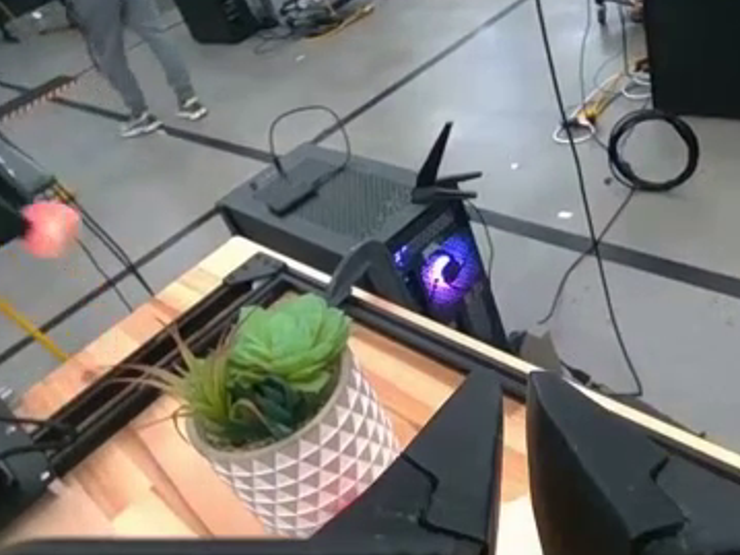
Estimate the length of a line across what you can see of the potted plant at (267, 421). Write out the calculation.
Real size ≈ 12.1 cm
Opposite edges: (210, 462), (355, 360)
Size in pixels = sqrt((355 - 210)^2 + (462 - 360)^2) = 177 px
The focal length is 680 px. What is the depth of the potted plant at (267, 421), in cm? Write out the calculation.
Depth = focal length * real size / size in pixels = 680 * 12.1 / 177 = 46.5 cm
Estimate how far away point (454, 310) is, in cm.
135.1
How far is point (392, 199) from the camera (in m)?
1.271
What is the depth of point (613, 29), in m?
3.343
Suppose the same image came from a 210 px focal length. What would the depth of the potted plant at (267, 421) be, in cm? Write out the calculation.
Depth = focal length * real size / size in pixels = 210 * 12.1 / 177 = 14.4 cm
